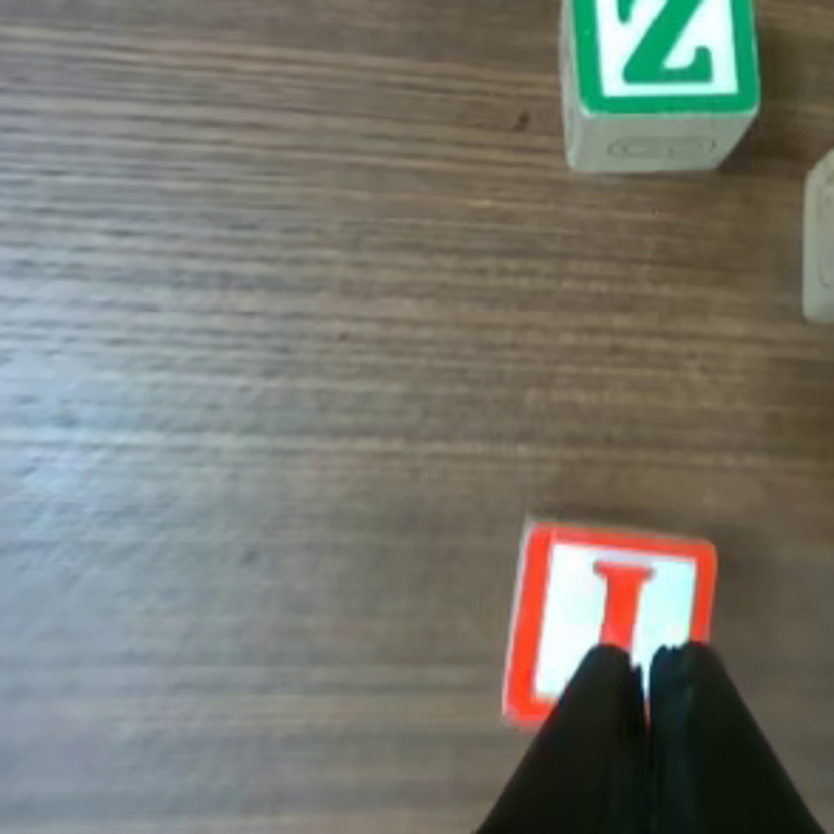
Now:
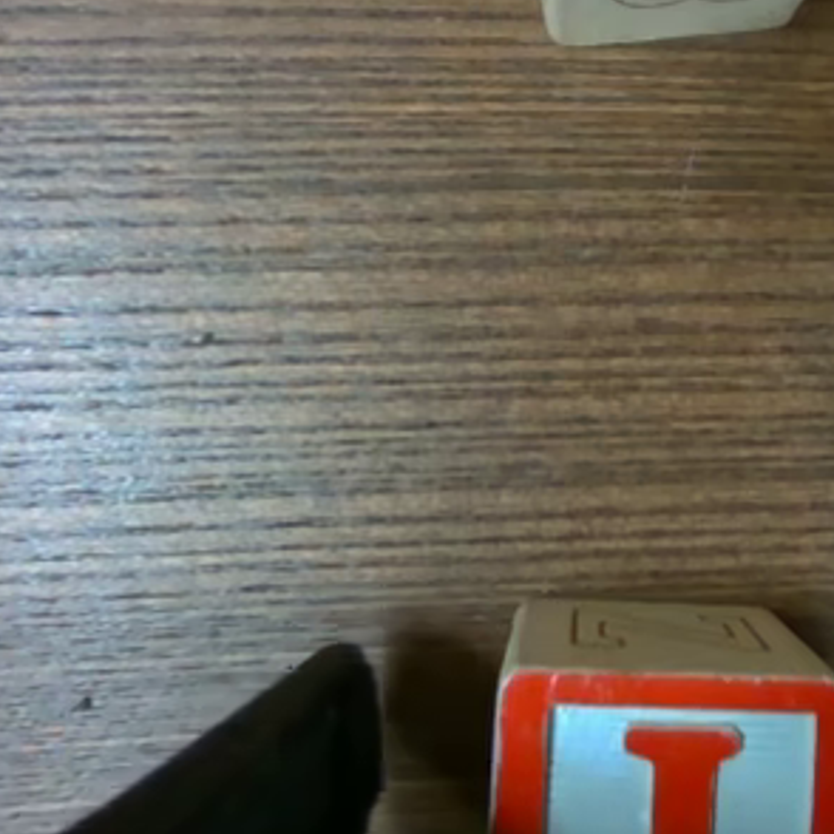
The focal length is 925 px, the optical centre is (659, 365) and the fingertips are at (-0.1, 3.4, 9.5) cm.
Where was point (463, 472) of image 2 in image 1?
[496, 431]
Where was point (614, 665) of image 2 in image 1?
[587, 527]
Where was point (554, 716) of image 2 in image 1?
[554, 551]
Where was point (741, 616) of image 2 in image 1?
[663, 528]
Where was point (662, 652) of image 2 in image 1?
[613, 527]
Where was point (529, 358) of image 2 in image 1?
[541, 363]
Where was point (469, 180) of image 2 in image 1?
[512, 250]
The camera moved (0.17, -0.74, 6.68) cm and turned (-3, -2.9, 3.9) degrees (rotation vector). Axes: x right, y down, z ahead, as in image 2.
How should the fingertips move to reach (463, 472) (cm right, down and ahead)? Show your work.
Match in image 1: (496, 431)
Lens distortion: small
Without the rotation = (496, 431) rotated by (3, 2.9, -3.9) degrees = (547, 391)
Disparity in x = 547 - 463 = 84 px
Pixels from centre = 547 - 659 = -112 px
Depth = (focal length · move right - pixels from centre · move ahead) / disparity = (925 · 0.17 - (-112) · 6.68) / 84 = (157.25 - (-748.16)) / 84 = 905.41 / 84 = 10.8 cm
Right of the camera = (x - centre x) · depth / focal length = (463 - 659) · 10.8 / 925 = -2.3 cm
Down from the camera = (y - centre y) · depth / focal length = (472 - 365) · 10.8 / 925 = 1.2 cm
Offset = (right, down, depth) - fingertips = (-2.3, 1.2, 10.8) - (-0.1, 3.4, 9.5) = (-2.2, -2.2, 1.3) cm
Is that point where the fingertips would close? no
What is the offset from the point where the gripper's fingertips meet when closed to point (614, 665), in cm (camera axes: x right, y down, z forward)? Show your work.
Match in image 1: (587, 527)
Lens distortion: small
Without the rotation = (587, 527) rotated by (3, 2.9, -3.9) degrees = (644, 480)
Disparity in y = 480 - 665 = -185 px
Pixels from centre = 480 - 365 = 115 px
Depth = (focal length · move down - pixels from centre · move ahead) / disparity = (925 · (-0.74) - 115 · 6.68) / (-185) = (-684.5 - 768.2) / (-185) = -1452.7 / (-185) = 7.9 cm
Right of the camera = (x - centre x) · depth / focal length = (614 - 659) · 7.9 / 925 = -0.4 cm
Down from the camera = (y - centre y) · depth / focal length = (665 - 365) · 7.9 / 925 = 2.6 cm
Offset = (right, down, depth) - fingertips = (-0.4, 2.6, 7.9) - (-0.1, 3.4, 9.5) = (-0.3, -0.8, -1.6) cm
Is that point where the fingertips would close? maybe
